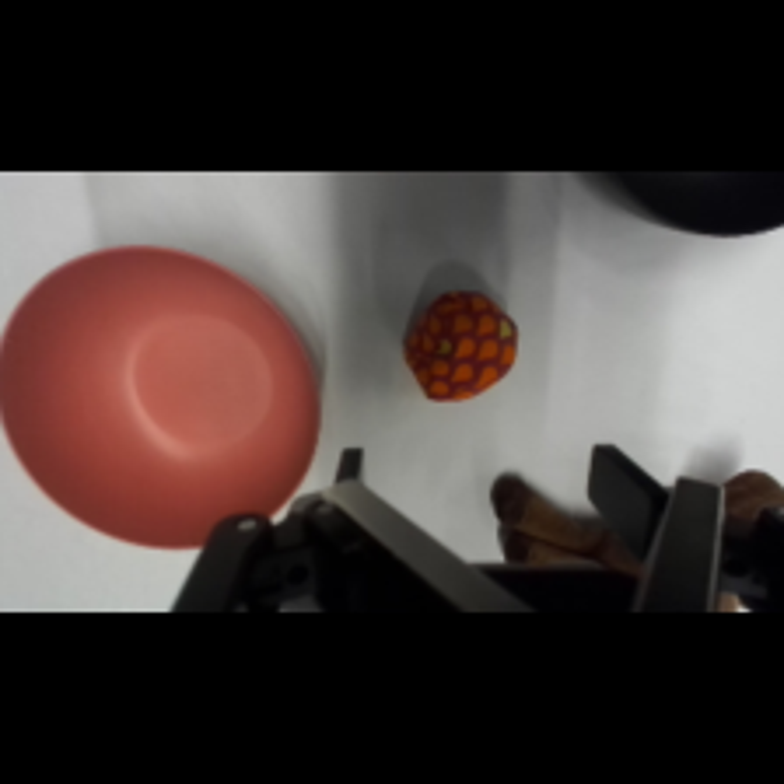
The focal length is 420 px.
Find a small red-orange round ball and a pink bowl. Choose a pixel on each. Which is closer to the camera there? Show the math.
Small red-orange round ball: pixel (463, 344), depth ≈ 24.3 cm
Pink bowl: pixel (155, 393), depth ≈ 28.9 cm
Compare the depths: 24.3 < 28.9
Closer to the camera: small red-orange round ball
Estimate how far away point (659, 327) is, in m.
0.295
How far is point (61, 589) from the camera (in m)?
0.326
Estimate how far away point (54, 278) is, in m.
0.214
